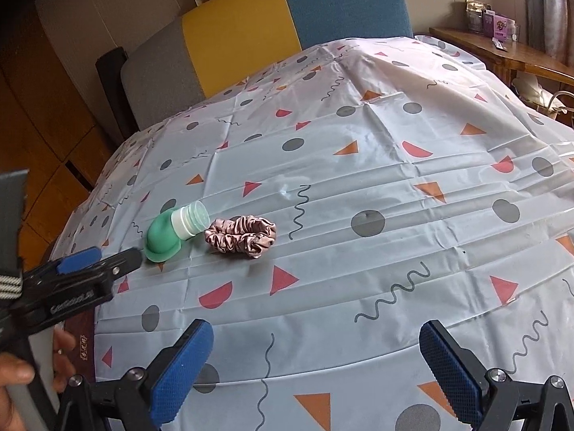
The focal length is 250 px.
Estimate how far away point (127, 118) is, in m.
0.79
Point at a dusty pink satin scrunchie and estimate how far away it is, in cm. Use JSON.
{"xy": [249, 235], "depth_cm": 22.4}
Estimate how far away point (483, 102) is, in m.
0.25
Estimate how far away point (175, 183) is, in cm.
34.7
